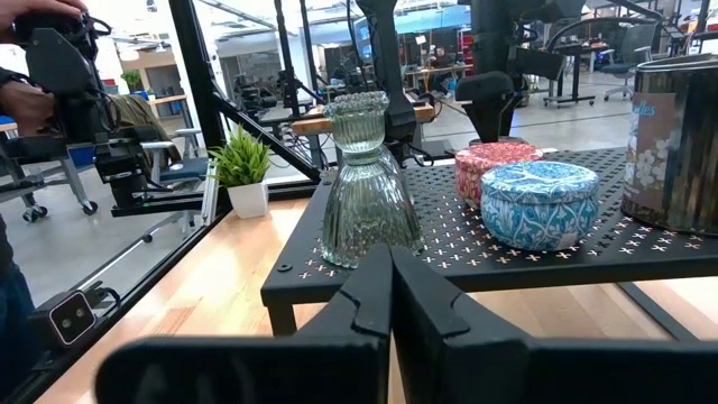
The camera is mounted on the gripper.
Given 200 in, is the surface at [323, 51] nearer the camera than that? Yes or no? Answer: yes
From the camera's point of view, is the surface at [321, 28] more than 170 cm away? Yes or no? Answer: yes
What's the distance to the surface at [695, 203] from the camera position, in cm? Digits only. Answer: 19
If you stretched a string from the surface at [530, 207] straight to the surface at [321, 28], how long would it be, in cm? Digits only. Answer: 351
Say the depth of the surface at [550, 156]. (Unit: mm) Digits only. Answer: 357
